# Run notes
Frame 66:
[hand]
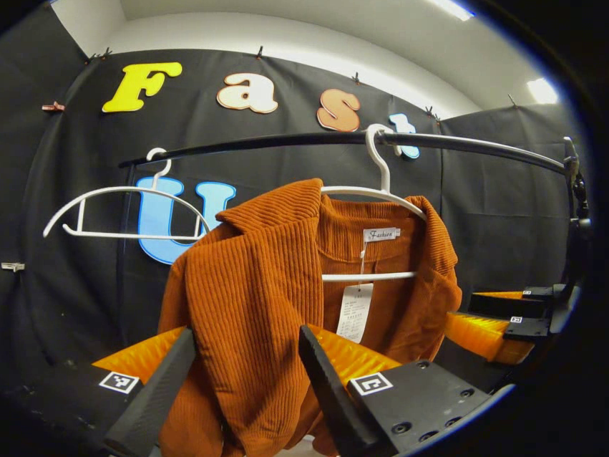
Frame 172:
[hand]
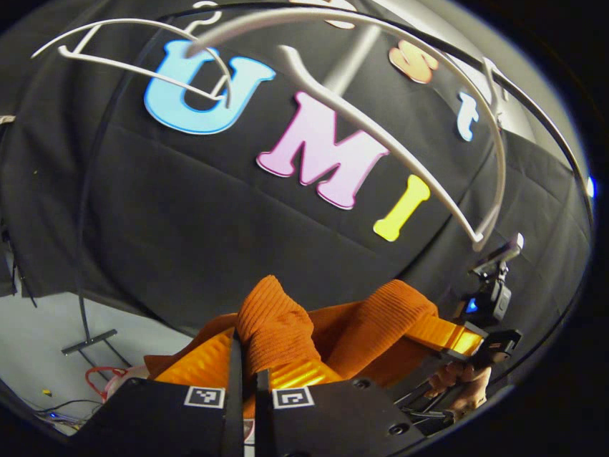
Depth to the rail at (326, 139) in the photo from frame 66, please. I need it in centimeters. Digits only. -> 25.5
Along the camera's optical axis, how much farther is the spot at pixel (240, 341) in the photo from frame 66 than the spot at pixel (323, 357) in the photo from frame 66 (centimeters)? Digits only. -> 3.8
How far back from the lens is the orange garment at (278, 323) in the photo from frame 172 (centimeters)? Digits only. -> 11.5
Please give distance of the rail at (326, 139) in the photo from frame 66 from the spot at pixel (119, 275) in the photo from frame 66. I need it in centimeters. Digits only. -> 50.3
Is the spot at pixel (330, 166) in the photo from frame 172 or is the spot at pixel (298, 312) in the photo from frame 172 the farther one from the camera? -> spot at pixel (330, 166) in the photo from frame 172
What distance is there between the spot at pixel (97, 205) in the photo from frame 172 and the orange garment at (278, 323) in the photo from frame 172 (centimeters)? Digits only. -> 81.6
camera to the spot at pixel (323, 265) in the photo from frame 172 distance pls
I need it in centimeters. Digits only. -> 83.0
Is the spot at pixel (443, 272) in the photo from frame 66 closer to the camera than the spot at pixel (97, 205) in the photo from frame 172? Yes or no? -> Yes
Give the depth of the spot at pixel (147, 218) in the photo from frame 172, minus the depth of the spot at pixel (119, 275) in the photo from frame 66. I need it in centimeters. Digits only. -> 23.7
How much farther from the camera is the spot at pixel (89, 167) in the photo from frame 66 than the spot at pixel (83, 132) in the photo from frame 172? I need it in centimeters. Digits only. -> 11.3
